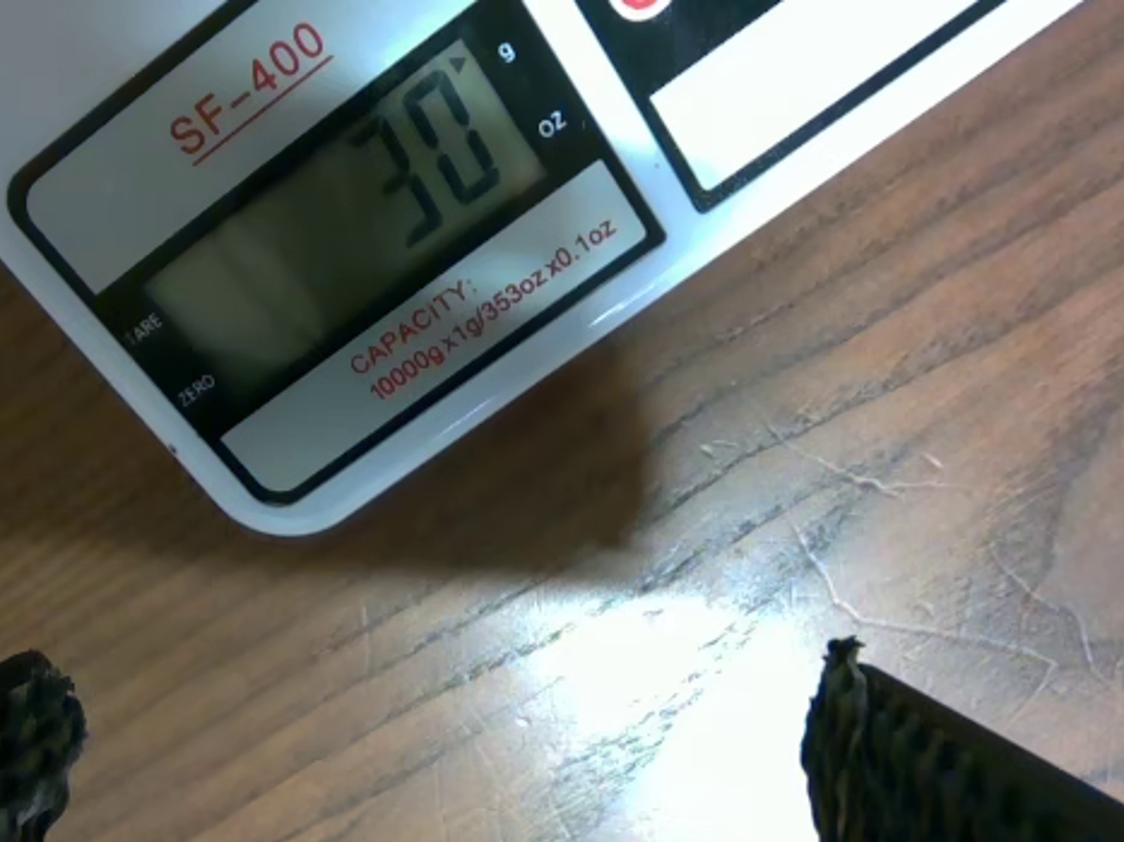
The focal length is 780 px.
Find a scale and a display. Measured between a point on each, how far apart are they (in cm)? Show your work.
Scale: at (333, 203), depth: about 10.2 cm
Display: at (268, 287), depth: about 10.4 cm
Offset in the image plane: about 1.4 cm
Depth offset = 10.4 - 10.2 = 0.2 cm
Straight-line distance = sqrt(offset in the image plane^2 + depth offset^2) = sqrt(1.4^2 + 0.2^2) = 1.4 cm
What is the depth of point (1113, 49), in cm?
11.5
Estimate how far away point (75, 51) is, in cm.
9.5
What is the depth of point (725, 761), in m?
0.14
